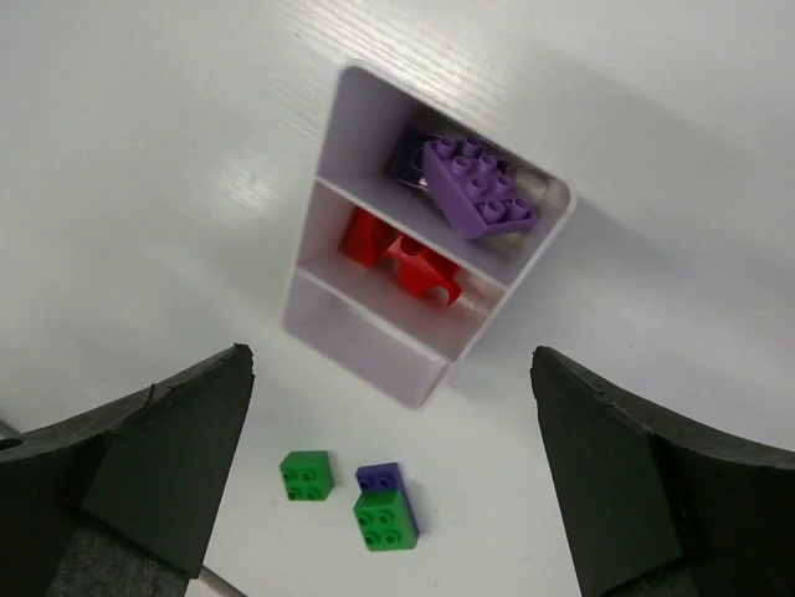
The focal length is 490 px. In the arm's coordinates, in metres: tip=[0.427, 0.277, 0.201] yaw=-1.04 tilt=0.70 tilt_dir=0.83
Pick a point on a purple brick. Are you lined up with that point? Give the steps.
Purple brick: pixel (480, 187)
Spot straight below the gripper: (459, 277)
Gap right in the picture ≈ 0.014 m
Gap up in the picture ≈ 0.051 m
Picture right, in the arm's axes = (cos(yaw), sin(yaw)) = (cos(-1.04), sin(-1.04)) = (0.506, -0.862)
Picture up, in the arm's axes = (-sin(yaw), cos(yaw)) = (0.862, 0.506)
Move = gap right * picture right + gap up * picture up = 0.014 * (0.506, -0.862) + 0.051 * (0.862, 0.506) = (0.051, 0.014) m
Target = tip + move = (0.427, 0.277) + (0.051, 0.014) = (0.478, 0.291) m
Length of the move = sqrt(0.051^2 + 0.014^2) = 0.053 m
Lined up (within 0.02 m)? 0.053 >= 0.02, so no
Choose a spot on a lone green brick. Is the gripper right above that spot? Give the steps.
Lone green brick: pixel (306, 476)
Spot straight below the gripper: (459, 277)
Gap right in the picture ≈ -0.115 m
Gap up in the picture ≈ -0.160 m
Picture right, in the arm's axes = (cos(yaw), sin(yaw)) = (cos(-1.04), sin(-1.04)) = (0.506, -0.862)
Picture up, in the arm's axes = (-sin(yaw), cos(yaw)) = (0.862, 0.506)
Move = gap right * picture right + gap up * picture up = -0.115 * (0.506, -0.862) + (-0.160) * (0.862, 0.506) = (-0.196, 0.018) m
Target = tip + move = (0.427, 0.277) + (-0.196, 0.018) = (0.231, 0.295) m
Length of the move = sqrt((-0.196)^2 + 0.018^2) = 0.197 m
Lined up (within 0.02 m)? 0.197 >= 0.02, so no
